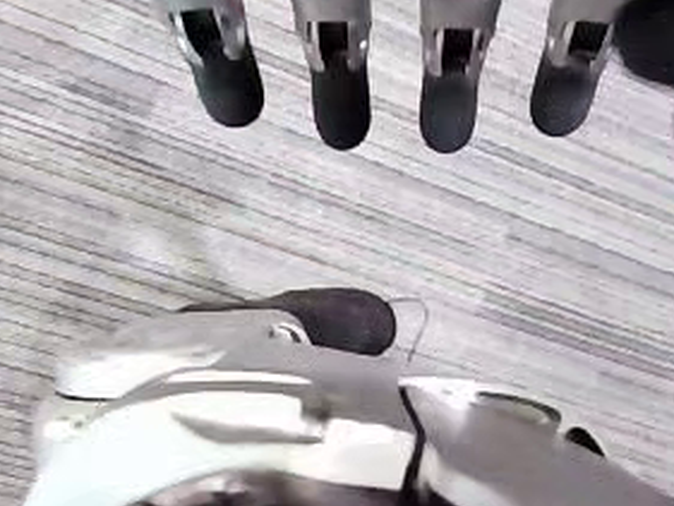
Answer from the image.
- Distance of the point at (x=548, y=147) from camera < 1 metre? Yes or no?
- yes
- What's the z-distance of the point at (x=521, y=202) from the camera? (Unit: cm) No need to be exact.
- 61 centimetres
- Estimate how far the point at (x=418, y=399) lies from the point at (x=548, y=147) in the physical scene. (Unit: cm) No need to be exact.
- 51 centimetres
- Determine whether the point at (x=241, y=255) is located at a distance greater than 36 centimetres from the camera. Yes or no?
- yes
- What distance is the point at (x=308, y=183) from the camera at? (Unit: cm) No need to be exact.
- 59 centimetres
